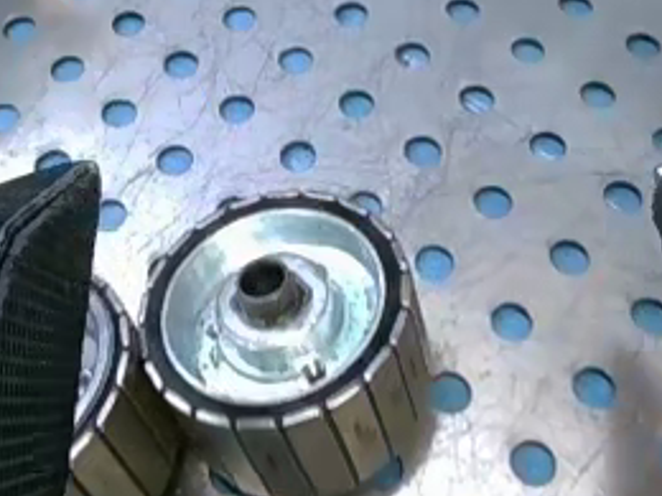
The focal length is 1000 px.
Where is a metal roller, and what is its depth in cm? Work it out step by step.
Location: (281, 316)
Endpoints: (215, 220), (379, 474)
Size in pixels = √((379 − 215)² + (474 − 220)²) = 302 px
Physical size ≈ 4.1 cm
Depth = focal length × physical size / size in pixels = 1000 × 4.1 / 302 = 13.6 cm
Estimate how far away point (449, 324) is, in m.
0.156
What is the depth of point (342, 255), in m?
0.135
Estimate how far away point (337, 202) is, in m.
0.137
